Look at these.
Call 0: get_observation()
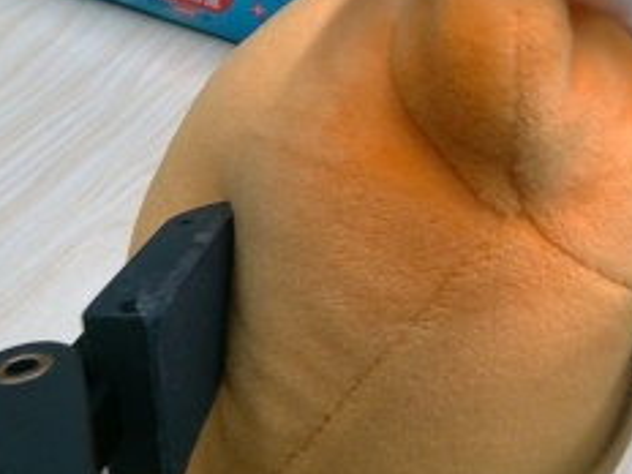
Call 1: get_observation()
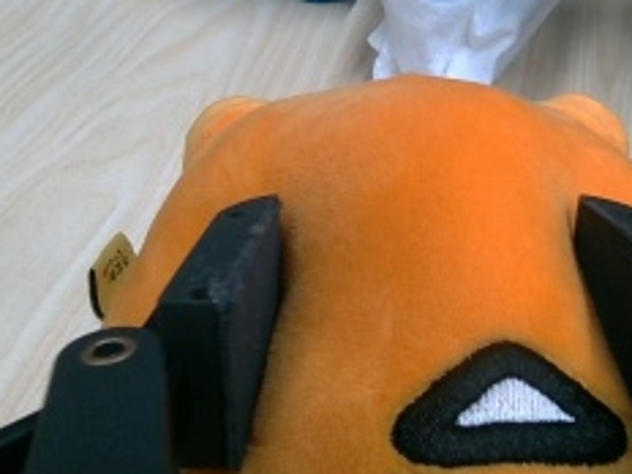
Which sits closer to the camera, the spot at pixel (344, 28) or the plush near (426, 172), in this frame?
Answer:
plush near (426, 172)
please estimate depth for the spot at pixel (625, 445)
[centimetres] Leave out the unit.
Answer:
7.2
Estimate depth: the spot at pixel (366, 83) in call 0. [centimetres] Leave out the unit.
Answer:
7.3
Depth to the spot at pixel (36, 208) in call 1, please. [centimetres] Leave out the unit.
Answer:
19.8
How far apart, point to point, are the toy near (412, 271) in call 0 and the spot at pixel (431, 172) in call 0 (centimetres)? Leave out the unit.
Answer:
1.2
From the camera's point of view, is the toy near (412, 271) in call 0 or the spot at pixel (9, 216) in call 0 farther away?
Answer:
spot at pixel (9, 216) in call 0
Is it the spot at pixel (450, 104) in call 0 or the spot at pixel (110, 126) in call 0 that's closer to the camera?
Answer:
spot at pixel (450, 104) in call 0
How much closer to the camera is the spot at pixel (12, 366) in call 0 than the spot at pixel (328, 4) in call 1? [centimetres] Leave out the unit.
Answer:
20.8
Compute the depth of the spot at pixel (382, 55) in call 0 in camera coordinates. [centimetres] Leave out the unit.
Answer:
7.3
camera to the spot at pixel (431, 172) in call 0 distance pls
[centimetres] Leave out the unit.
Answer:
6.9
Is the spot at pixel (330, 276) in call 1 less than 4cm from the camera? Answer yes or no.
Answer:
no
